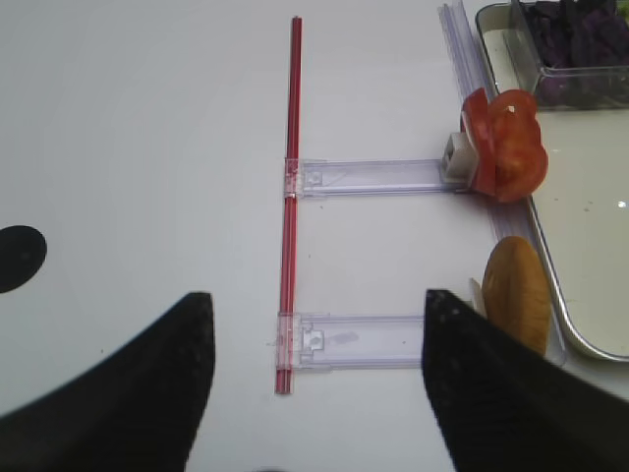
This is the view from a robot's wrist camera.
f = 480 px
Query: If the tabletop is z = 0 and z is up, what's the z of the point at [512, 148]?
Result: It's 43 mm up.
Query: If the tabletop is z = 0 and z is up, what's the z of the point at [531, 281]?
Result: It's 94 mm up.
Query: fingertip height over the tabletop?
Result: The tips are 213 mm up.
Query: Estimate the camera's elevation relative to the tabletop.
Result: It's 330 mm up.
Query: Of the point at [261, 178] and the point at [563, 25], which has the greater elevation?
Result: It's the point at [563, 25].
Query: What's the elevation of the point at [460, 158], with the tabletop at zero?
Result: It's 34 mm up.
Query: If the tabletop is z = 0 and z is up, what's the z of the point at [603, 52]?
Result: Its height is 23 mm.
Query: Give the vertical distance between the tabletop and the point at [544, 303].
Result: It's 92 mm up.
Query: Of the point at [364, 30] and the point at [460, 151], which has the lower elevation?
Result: It's the point at [364, 30].
